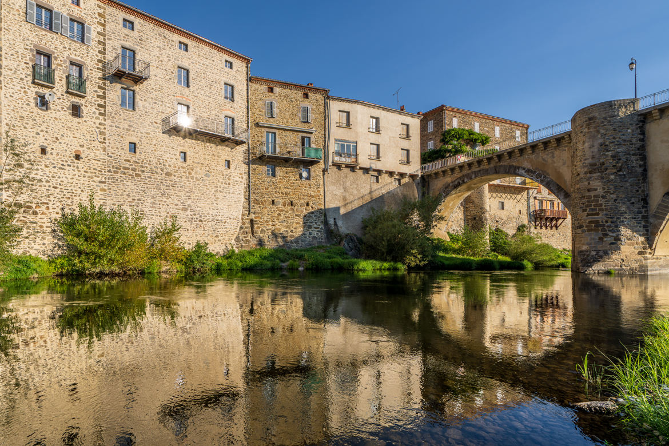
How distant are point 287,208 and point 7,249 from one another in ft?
60.3

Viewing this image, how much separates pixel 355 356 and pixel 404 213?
25614mm

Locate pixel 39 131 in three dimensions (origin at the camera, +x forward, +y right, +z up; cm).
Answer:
(2098, -1610, 498)

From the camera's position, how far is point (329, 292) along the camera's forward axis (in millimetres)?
14602

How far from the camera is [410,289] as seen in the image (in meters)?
15.6

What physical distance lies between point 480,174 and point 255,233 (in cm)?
1969

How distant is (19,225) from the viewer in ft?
64.8

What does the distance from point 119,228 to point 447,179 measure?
91.4 ft

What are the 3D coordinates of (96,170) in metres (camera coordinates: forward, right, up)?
(23.36, -14.44, 3.22)

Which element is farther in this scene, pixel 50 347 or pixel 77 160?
pixel 77 160

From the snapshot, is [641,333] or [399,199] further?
[399,199]

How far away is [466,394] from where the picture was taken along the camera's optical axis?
459 centimetres

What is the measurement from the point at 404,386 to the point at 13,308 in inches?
435

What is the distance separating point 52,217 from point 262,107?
17.3m

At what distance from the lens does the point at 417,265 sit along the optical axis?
99.2 ft

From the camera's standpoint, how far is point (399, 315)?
32.0ft

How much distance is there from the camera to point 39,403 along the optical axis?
4.28 metres

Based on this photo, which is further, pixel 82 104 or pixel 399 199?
pixel 399 199

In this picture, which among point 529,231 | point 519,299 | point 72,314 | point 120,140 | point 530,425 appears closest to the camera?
point 530,425

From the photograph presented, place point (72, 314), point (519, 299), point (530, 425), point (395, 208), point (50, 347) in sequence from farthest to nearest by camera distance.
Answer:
point (395, 208), point (519, 299), point (72, 314), point (50, 347), point (530, 425)

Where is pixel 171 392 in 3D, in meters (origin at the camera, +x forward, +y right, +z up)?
(4.60, -1.95, -2.03)

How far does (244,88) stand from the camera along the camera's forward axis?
3134 cm

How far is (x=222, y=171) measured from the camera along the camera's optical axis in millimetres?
29688
